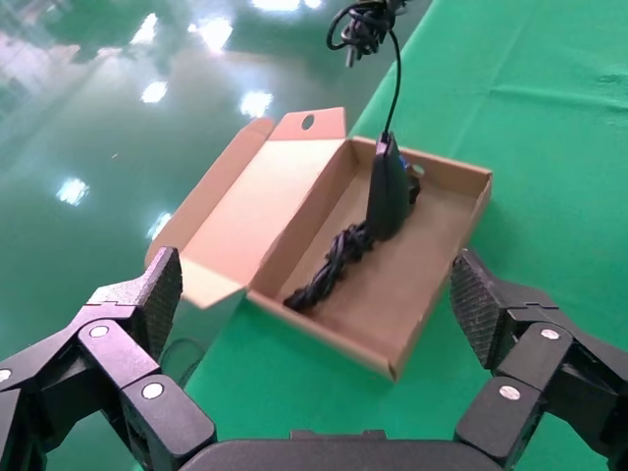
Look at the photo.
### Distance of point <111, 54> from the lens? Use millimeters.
Around 982 millimetres.

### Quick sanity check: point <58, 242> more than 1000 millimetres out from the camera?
no

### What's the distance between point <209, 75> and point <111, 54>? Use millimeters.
Approximately 339 millimetres.

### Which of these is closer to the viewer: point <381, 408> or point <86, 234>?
The closer one is point <381, 408>.

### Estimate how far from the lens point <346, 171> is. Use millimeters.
Approximately 562 millimetres.

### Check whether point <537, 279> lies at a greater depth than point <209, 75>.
no

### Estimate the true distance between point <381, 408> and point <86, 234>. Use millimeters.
About 537 millimetres, straight-line.

